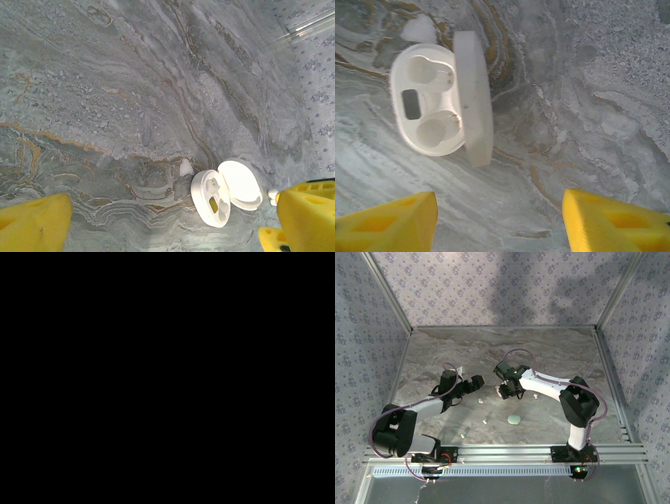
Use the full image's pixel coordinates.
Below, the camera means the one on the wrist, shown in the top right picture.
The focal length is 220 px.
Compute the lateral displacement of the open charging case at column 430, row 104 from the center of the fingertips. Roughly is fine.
4 centimeters left

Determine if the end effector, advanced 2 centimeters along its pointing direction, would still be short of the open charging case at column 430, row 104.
yes

